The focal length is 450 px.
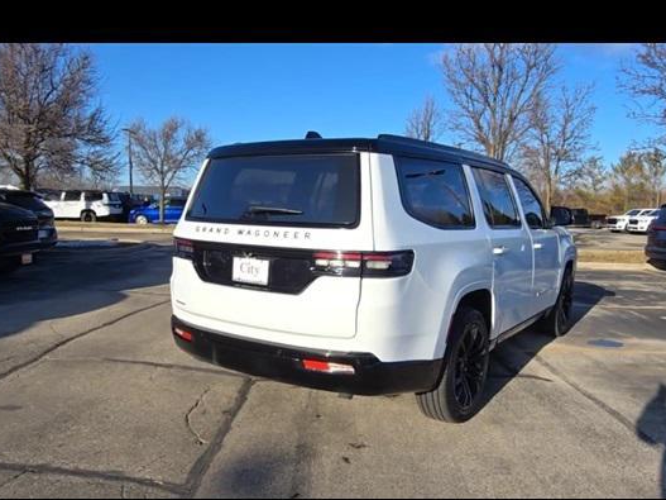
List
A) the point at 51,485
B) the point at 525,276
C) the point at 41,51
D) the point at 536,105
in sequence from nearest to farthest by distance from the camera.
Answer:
the point at 51,485
the point at 525,276
the point at 536,105
the point at 41,51

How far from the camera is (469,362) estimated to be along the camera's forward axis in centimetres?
332

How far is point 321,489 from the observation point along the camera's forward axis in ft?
7.93

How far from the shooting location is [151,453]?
275 cm

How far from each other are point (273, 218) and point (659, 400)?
3.61 meters

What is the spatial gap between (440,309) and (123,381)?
2.79 m

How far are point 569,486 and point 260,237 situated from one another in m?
2.30

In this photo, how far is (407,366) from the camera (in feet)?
8.58

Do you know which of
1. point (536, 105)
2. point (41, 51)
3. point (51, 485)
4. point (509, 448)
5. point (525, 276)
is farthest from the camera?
point (41, 51)

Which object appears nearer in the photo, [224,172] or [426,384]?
[426,384]

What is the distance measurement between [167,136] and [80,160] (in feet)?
34.8

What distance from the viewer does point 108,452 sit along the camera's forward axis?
2.75 meters

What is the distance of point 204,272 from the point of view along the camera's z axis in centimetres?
305

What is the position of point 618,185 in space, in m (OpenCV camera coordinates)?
(28.23, -6.37, 43.77)

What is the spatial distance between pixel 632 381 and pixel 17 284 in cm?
920

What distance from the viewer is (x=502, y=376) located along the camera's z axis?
4.23m

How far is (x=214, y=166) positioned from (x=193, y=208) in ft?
1.09

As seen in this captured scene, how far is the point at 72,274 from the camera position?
9.25 metres

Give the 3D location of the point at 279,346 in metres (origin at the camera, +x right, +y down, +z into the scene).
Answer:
(-0.31, 0.57, 2.68)

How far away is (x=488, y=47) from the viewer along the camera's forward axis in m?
13.6

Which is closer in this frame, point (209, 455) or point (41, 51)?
point (209, 455)

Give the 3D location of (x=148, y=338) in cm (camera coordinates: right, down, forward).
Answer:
(-205, 99, 509)

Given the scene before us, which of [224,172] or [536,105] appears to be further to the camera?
[536,105]
